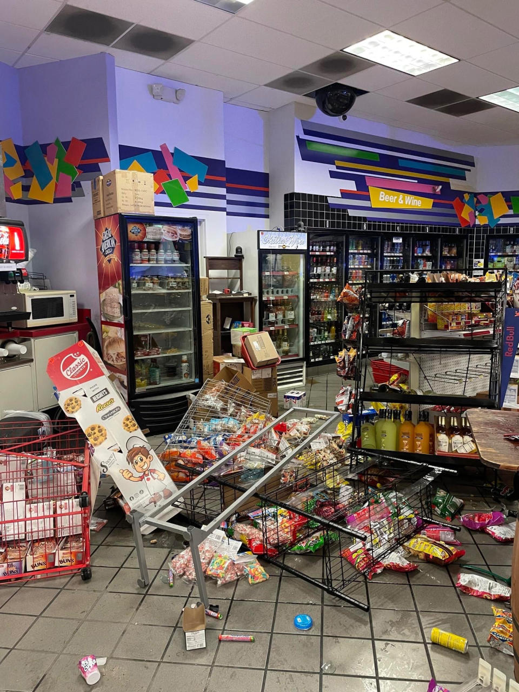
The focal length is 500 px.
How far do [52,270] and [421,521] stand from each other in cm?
485

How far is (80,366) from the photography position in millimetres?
3205

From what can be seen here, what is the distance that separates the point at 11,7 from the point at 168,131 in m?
2.07

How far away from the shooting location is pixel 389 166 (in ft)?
28.5

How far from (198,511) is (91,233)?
137 inches

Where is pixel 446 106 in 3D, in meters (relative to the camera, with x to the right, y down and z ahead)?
(2.73, -3.50, 7.37)

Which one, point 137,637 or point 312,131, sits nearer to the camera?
point 137,637

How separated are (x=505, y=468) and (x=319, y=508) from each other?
1.72 metres

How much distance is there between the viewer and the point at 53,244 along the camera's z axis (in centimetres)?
582

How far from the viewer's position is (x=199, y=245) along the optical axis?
6.49 meters

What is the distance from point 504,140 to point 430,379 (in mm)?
7439

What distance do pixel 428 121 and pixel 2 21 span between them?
6.29 m

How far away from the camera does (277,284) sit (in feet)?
23.4

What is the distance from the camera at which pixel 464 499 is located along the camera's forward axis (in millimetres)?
3721

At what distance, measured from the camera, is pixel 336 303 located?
27.0 feet

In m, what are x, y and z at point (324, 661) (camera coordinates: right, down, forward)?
(0.29, 1.39, 2.22)

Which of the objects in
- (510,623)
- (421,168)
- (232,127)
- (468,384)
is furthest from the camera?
(421,168)

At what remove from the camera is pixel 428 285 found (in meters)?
3.51

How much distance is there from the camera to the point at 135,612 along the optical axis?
2570 mm

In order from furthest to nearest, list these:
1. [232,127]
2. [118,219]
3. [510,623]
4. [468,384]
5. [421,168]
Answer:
[421,168] > [232,127] > [118,219] > [468,384] > [510,623]

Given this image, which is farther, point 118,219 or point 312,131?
point 312,131

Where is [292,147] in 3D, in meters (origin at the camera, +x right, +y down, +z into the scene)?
(0.47, -2.84, 7.22)
